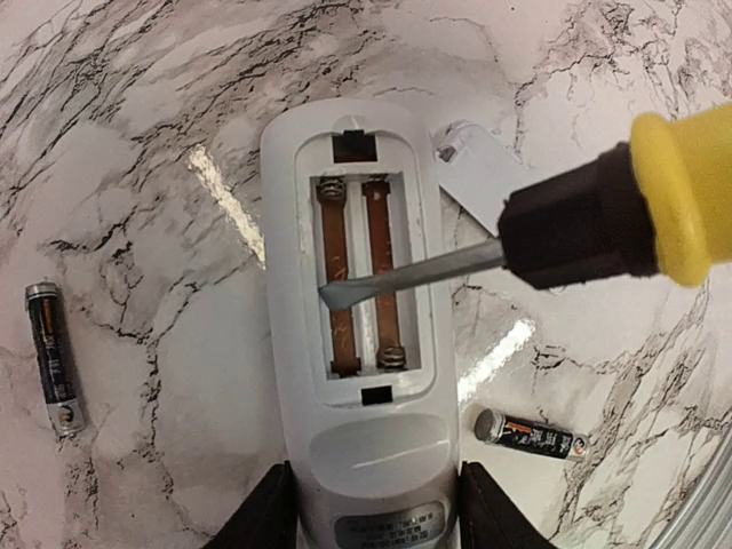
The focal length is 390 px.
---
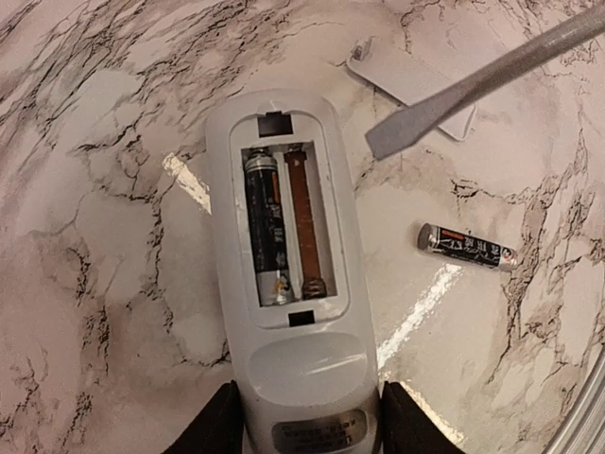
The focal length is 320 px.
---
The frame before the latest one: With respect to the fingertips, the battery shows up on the left side of the frame.
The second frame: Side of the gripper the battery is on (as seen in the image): right
